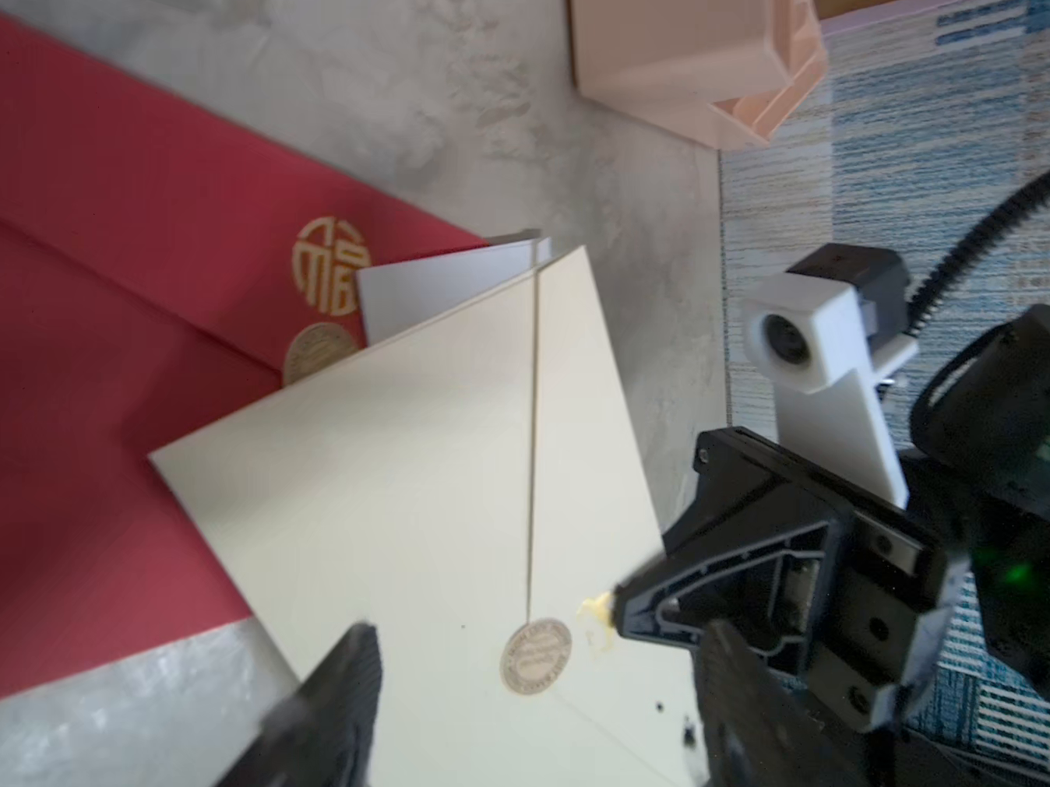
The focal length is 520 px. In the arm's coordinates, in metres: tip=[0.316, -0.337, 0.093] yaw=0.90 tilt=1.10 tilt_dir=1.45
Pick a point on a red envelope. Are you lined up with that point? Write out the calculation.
Red envelope: at (26, 304)
Going straight down, the gripper lands at: (323, 577)
Offset right in the image: about -0.051 m
Offset up in the image: about 0.059 m
Image right, in the arm's axes = (cos(yaw), sin(yaw)) = (cos(0.90), sin(0.90)) = (0.622, 0.783)
Image up, in the arm's axes = (-sin(yaw), cos(yaw)) = (-0.783, 0.622)
Move = offset right * image right + offset up * image up = -0.051 * (0.622, 0.783) + 0.059 * (-0.783, 0.622) = (-0.078, -0.003) m
Goal = tip + move = (0.316, -0.337) + (-0.078, -0.003) = (0.238, -0.340) m
Distance to move = sqrt((-0.078)^2 + (-0.003)^2) = 0.078 m
Lined up (within 0.02 m)? 0.078 >= 0.02, so no
